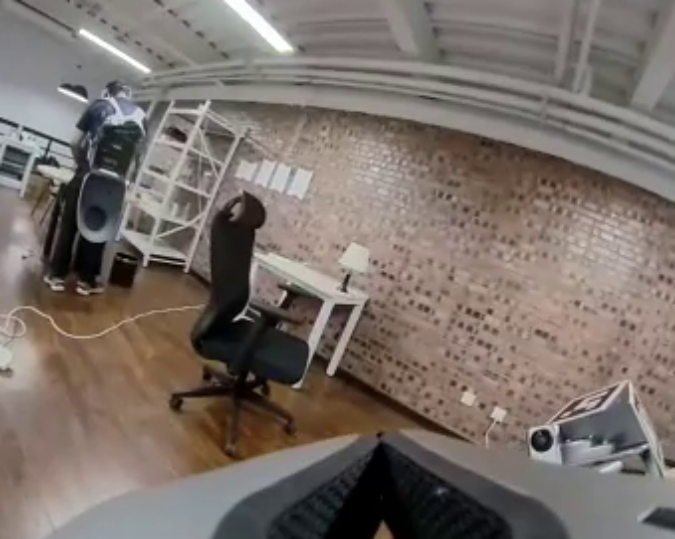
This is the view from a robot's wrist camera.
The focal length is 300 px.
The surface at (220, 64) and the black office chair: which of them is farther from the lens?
surface at (220, 64)

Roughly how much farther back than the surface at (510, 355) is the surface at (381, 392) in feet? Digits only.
1.4

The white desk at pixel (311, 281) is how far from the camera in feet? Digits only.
7.0

